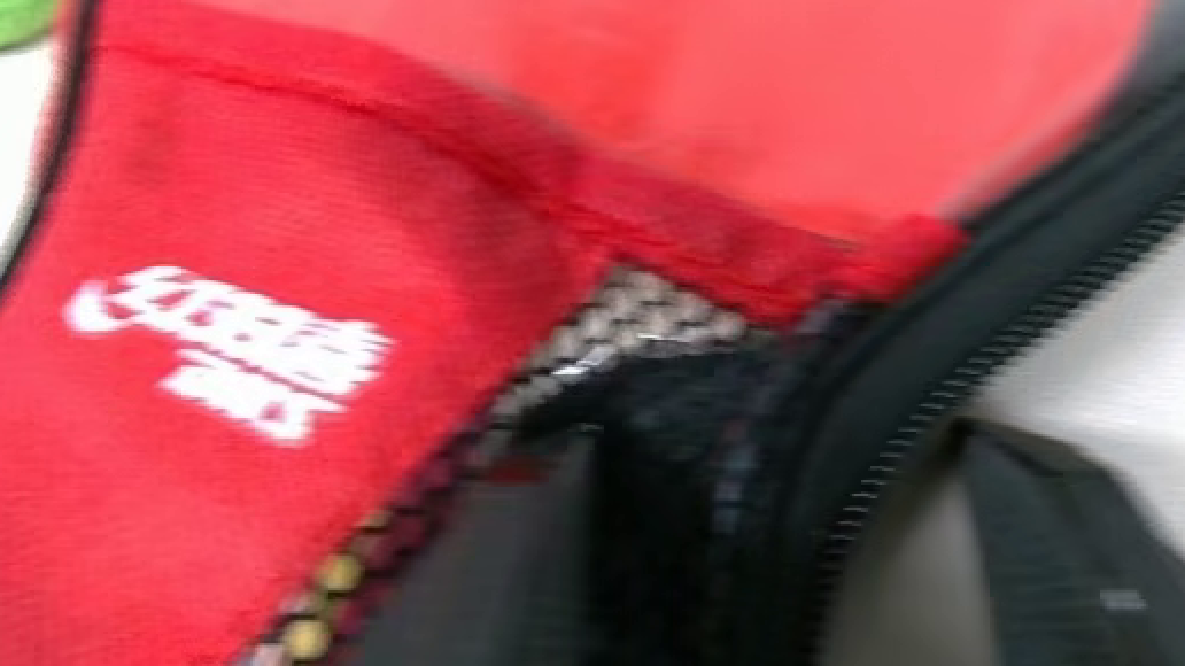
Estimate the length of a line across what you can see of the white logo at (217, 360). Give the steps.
Real span ≈ 1.3 cm
Opposite edges: (205, 404), (238, 289)
Span in pixels = √((238 - 205)² + (404 - 289)²) = 120 px
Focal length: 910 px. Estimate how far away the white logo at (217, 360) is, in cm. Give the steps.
Distance from the camera = focal length × real span / span in pixels = 910 × 1.3 / 120 = 9.9 cm
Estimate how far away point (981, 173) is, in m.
0.10
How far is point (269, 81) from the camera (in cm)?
10.5
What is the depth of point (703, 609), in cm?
8.4
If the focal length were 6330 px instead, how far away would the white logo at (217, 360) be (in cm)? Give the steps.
Distance from the camera = focal length × real span / span in pixels = 6330 × 1.3 / 120 = 68.6 cm
